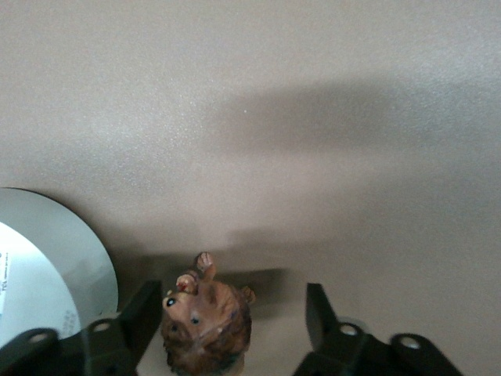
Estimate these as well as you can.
To line the gripper up with the lion statue @ <207, 325>, it needs to move 5 millimeters left.
Relative to my fingers, the white disc @ <48, 265> is on my left.
Pointing the TCP at the white disc @ <48, 265> means moving it in the image up.
